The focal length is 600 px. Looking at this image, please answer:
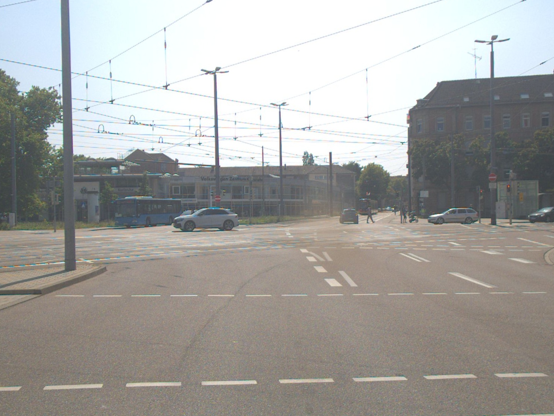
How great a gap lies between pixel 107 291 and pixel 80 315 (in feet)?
9.37

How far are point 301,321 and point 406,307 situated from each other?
222cm

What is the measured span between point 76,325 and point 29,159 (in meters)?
73.8

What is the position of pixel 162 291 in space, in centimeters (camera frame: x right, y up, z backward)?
(-222, -155, -1167)

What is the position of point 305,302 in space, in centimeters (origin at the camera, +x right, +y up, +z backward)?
(50, -156, -1044)

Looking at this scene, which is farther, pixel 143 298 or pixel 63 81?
pixel 63 81

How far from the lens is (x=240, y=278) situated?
14.1 m

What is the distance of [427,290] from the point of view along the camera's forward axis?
12.2 meters

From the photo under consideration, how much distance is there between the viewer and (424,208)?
249 ft

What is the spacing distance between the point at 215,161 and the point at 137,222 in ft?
36.8

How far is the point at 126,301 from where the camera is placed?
10.3m

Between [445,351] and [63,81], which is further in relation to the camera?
[63,81]

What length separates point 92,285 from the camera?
12431 millimetres

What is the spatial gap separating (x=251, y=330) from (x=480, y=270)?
33.5 ft

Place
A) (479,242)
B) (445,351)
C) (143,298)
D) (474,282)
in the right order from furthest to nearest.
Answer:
(479,242) > (474,282) > (143,298) > (445,351)

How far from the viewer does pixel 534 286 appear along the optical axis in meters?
13.0

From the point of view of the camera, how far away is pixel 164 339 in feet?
23.7

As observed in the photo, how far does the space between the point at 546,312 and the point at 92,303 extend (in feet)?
24.2

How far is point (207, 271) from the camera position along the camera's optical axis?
15.6 metres

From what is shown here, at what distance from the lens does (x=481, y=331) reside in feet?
26.0

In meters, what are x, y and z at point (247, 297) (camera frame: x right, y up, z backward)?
(-0.54, -1.55, -11.05)

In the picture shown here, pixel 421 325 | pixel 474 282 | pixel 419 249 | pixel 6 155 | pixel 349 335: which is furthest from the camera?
pixel 6 155

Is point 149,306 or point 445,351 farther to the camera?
point 149,306
